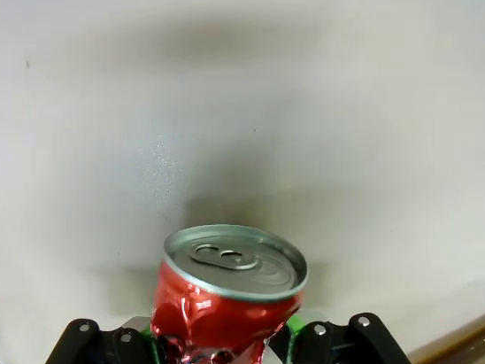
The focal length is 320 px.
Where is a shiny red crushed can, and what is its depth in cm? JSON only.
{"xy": [231, 283], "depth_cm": 10.4}
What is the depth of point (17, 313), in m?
0.158
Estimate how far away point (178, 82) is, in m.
0.125
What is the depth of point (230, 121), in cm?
13.0
